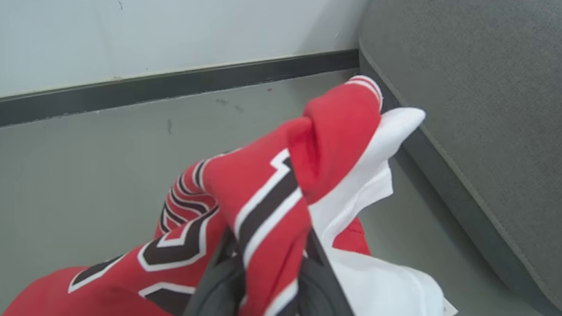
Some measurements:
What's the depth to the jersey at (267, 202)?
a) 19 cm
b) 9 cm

b

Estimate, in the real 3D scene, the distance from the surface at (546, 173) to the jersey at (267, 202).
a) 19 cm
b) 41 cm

b

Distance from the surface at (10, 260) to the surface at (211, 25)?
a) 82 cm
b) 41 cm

b

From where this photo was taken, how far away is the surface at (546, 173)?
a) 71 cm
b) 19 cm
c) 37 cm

c

